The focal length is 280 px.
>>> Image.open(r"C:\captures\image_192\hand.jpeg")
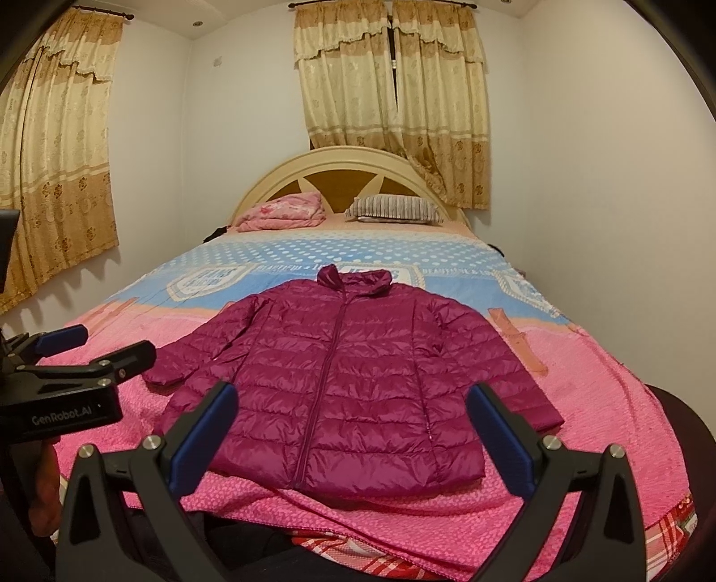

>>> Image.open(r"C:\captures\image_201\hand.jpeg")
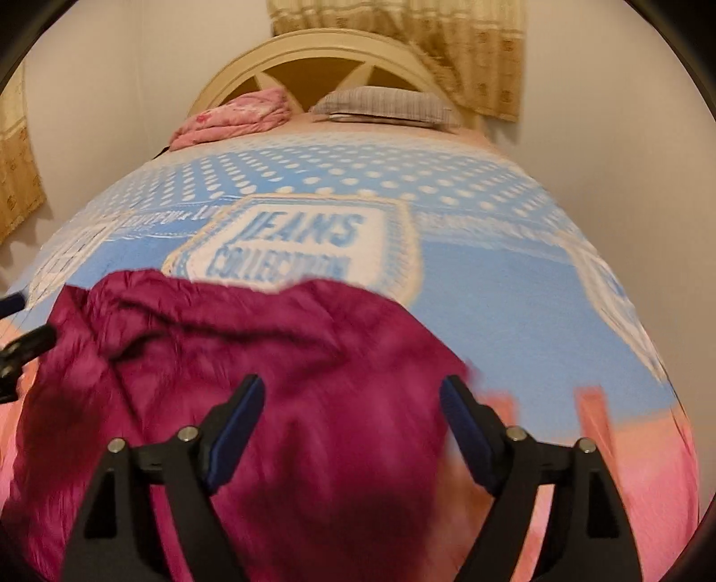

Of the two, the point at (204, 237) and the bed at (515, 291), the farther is the point at (204, 237).
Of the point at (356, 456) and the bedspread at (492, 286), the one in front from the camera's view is the point at (356, 456).
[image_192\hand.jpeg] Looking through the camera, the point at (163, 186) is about 1779 millimetres away.
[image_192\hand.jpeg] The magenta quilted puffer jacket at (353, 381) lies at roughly 404 millimetres from the camera.
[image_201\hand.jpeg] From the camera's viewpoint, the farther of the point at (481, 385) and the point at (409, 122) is the point at (409, 122).
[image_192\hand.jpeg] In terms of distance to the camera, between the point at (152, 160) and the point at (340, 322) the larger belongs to the point at (152, 160).
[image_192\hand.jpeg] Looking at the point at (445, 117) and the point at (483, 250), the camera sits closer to the point at (483, 250).
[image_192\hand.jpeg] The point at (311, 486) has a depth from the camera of 256 millimetres.
